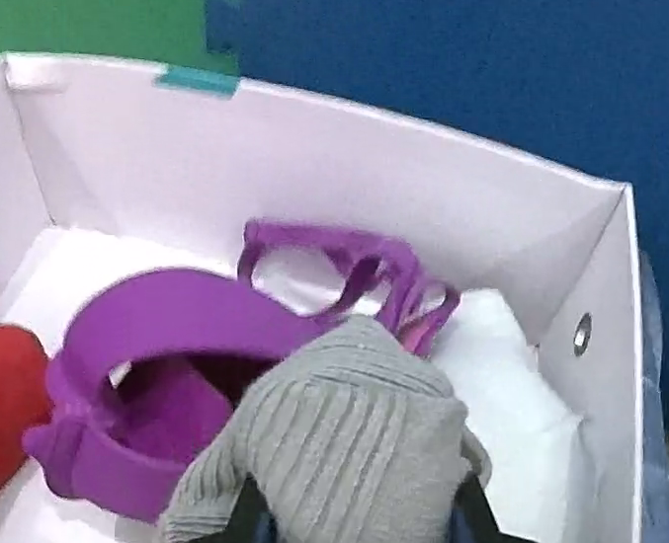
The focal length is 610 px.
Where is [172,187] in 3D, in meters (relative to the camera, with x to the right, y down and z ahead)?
(-0.080, -0.043, 0.291)

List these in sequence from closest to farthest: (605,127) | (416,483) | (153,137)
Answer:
(416,483) → (153,137) → (605,127)

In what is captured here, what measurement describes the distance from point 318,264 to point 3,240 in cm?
17.3

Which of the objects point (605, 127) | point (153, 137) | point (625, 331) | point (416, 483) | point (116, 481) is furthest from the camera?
point (605, 127)

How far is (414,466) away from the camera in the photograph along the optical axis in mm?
103

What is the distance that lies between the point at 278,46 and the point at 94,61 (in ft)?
0.488

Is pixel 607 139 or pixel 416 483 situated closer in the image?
pixel 416 483

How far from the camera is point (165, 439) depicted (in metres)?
0.162

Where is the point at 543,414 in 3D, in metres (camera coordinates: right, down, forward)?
(0.070, 0.047, 0.190)

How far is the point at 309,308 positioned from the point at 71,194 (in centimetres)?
14.9

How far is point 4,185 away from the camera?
11.23 inches

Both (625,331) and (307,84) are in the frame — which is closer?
(625,331)

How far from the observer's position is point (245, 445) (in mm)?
111

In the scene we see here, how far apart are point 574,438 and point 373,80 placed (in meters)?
0.259

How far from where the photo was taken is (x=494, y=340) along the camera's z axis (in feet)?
0.748

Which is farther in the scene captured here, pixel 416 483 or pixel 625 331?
pixel 625 331

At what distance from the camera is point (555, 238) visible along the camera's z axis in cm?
24.6

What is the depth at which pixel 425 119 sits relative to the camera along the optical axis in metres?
0.373

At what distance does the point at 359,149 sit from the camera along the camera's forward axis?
245 millimetres

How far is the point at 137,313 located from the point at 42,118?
0.561 feet

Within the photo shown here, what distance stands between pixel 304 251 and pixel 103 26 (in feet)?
0.805

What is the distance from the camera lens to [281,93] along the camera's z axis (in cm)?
23.8

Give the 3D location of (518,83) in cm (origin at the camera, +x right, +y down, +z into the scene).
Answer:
(10.7, -11.3, 33.4)
